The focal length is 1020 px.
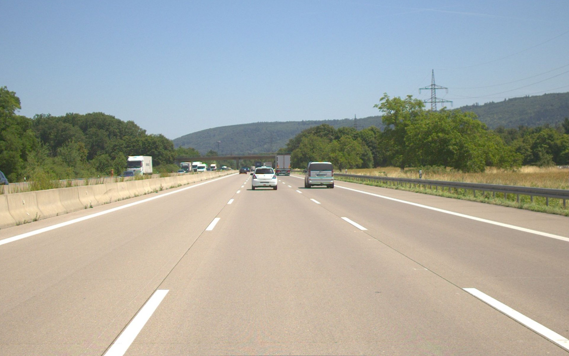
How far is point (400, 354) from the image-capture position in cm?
828

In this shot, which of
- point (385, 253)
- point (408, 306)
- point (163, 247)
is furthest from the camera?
point (163, 247)

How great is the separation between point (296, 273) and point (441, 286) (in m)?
2.40

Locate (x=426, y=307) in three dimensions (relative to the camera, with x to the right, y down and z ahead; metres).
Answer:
(1.54, 1.39, 11.09)

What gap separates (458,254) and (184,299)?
706 centimetres

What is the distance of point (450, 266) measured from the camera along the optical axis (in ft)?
51.1

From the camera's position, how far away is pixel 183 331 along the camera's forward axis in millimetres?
9433

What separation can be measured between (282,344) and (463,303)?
11.1 feet

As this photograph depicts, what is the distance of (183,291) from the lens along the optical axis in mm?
12481

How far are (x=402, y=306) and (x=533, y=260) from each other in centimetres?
605

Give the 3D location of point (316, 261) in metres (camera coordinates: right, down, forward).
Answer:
(0.52, 1.32, 16.33)

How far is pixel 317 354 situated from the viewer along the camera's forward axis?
825 cm

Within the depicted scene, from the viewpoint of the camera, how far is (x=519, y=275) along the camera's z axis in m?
14.2

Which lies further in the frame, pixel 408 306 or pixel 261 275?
pixel 261 275

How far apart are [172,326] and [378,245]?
10138mm

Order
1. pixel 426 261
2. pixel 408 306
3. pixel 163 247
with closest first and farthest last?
pixel 408 306, pixel 426 261, pixel 163 247

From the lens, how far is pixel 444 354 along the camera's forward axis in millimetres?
8209

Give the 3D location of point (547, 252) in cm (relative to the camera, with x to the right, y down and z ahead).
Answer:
(463, 131, 1792)

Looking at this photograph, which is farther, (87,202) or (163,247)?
(87,202)

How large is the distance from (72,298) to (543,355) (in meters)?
5.84

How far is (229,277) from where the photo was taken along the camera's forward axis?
46.0ft

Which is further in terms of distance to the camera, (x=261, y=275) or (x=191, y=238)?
(x=191, y=238)

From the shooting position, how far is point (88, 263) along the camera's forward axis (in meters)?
16.1
